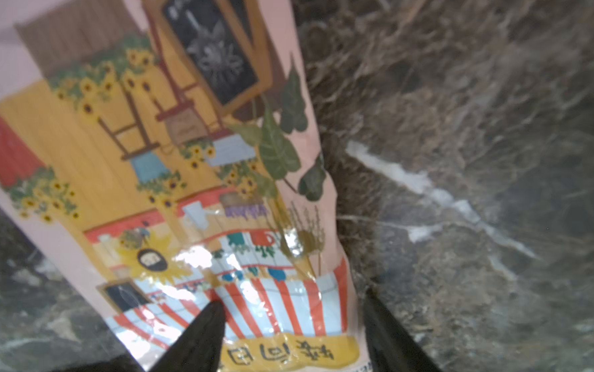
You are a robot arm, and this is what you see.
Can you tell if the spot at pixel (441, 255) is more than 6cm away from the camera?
Yes
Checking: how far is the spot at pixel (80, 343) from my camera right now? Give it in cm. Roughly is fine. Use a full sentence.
The distance from the camera to the spot at pixel (80, 343) is 11cm.
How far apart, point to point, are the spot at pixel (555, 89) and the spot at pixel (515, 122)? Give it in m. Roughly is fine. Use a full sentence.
Measured point to point, the spot at pixel (555, 89) and the spot at pixel (515, 122) are 0.01m apart.
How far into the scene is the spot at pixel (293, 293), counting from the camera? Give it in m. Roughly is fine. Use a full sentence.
The distance between the lens and the spot at pixel (293, 293) is 0.09m.
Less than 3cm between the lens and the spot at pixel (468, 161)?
No
